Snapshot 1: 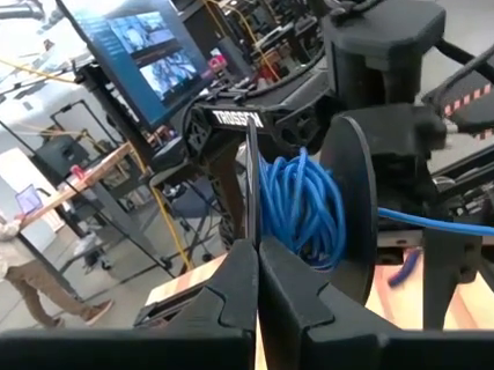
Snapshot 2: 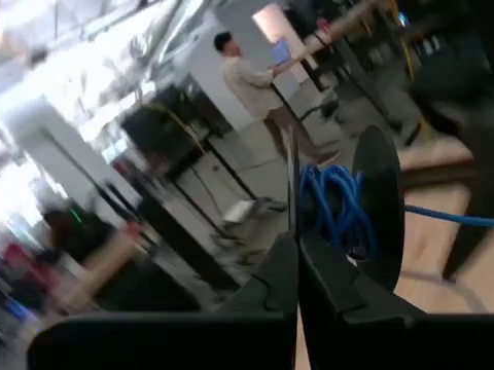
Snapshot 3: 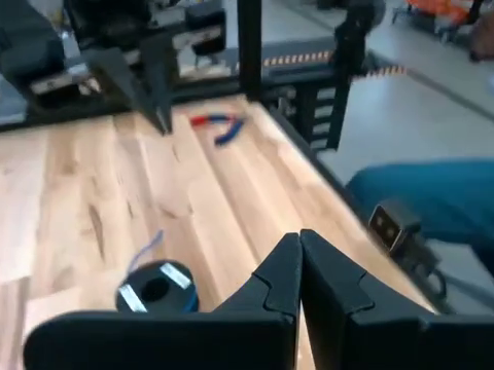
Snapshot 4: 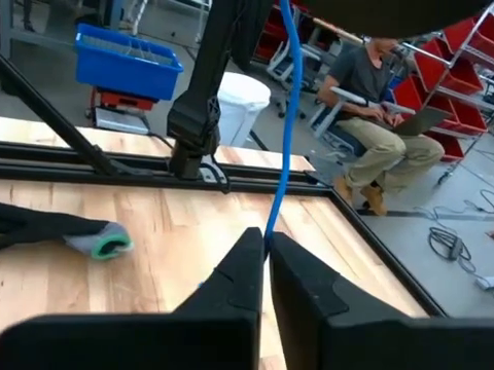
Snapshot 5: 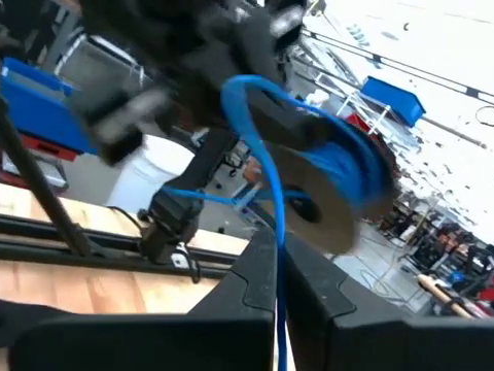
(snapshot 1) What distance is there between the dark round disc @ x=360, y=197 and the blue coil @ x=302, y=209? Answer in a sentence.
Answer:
Between the dark round disc @ x=360, y=197 and the blue coil @ x=302, y=209, the distance is 2.0 cm.
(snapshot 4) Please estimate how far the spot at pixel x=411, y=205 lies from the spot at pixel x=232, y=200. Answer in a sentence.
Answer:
The distance separating the spot at pixel x=411, y=205 and the spot at pixel x=232, y=200 is roughly 269.9 cm.
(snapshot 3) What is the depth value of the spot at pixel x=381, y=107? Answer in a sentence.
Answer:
Judging by eye, the spot at pixel x=381, y=107 is 229.7 cm from the camera.
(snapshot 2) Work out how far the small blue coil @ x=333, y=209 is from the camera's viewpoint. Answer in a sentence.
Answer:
The distance from the camera to the small blue coil @ x=333, y=209 is 13.4 cm.
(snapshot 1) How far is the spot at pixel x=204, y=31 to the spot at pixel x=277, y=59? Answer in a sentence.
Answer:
As the crow flies, the spot at pixel x=204, y=31 to the spot at pixel x=277, y=59 is 110.4 cm.
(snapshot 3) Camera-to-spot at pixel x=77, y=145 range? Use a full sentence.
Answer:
The distance between the camera and the spot at pixel x=77, y=145 comes out to 54.8 cm.
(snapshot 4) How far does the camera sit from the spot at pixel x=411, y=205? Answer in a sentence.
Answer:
From the lens, the spot at pixel x=411, y=205 is about 291.5 cm away.
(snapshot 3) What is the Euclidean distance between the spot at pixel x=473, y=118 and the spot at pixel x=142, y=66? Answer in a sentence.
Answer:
A string stretched from the spot at pixel x=473, y=118 to the spot at pixel x=142, y=66 would measure 253.3 cm.
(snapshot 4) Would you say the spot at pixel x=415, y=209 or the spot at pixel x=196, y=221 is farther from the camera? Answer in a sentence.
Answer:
Seen from the camera, of the spot at pixel x=415, y=209 and the spot at pixel x=196, y=221 the further one is the spot at pixel x=415, y=209.
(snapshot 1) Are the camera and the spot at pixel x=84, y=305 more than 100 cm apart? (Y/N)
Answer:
Y
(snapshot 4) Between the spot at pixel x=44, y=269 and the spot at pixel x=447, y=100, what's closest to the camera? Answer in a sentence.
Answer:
The nearer to the camera, of the spot at pixel x=44, y=269 and the spot at pixel x=447, y=100, is the spot at pixel x=44, y=269.
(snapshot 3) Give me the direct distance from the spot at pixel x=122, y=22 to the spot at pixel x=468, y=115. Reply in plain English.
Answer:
Straight-line distance, the spot at pixel x=122, y=22 to the spot at pixel x=468, y=115: 256.9 cm.
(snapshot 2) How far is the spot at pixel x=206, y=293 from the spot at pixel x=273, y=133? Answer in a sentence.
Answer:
The real-world distance between the spot at pixel x=206, y=293 and the spot at pixel x=273, y=133 is approximately 166.9 cm.
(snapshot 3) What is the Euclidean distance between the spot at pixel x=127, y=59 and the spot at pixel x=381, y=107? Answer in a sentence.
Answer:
The distance of the spot at pixel x=127, y=59 from the spot at pixel x=381, y=107 is about 230.8 cm.
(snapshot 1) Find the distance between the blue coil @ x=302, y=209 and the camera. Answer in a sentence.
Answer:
Looking through the camera, the blue coil @ x=302, y=209 is about 12.9 cm away.
